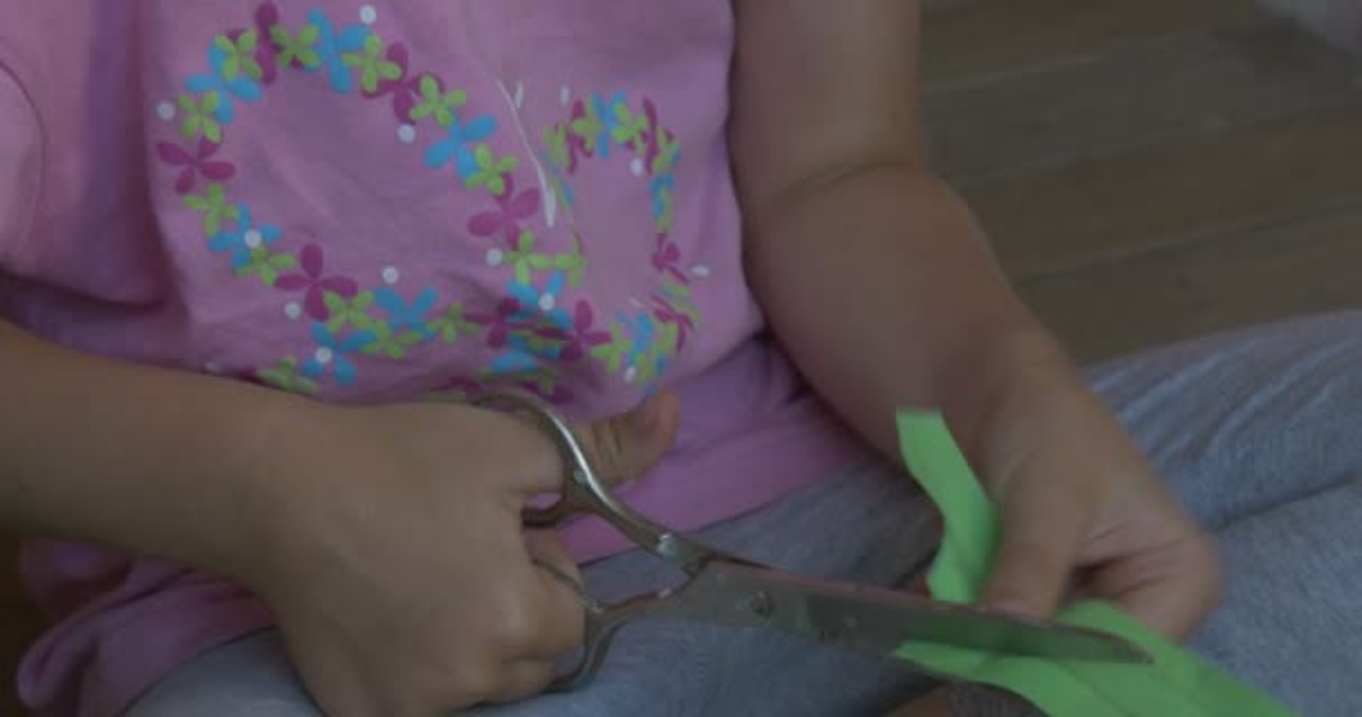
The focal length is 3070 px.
[request] I want to know how far the scissors at pixel <773, 588> is from the camera. Give it in centimetres. Reply in plain English.
[reply] About 75.1 cm.
[request] i need the depth for the surface at <1293, 420>
Give it in centimetres. Reply in plain English.
[reply] Around 89.4 cm.
[request] Compute the depth of the surface at <1053, 453> in camera coordinates. Give it in centimetres. Reply in plain English.
[reply] Roughly 82.4 cm.
[request] Distance between the scissors at pixel <773, 588> and the surface at <1293, 420> please
Give it in centimetres. Reply in plain English.
[reply] Straight line: 21.4 cm.
[request] Quick one: depth of the surface at <70, 191> in centimetres? Reply in plain English.
[reply] About 83.0 cm from the camera.
[request] What's the range from the camera to the surface at <352, 453> in centimetres? Reply in plain English.
[reply] Approximately 79.9 cm.
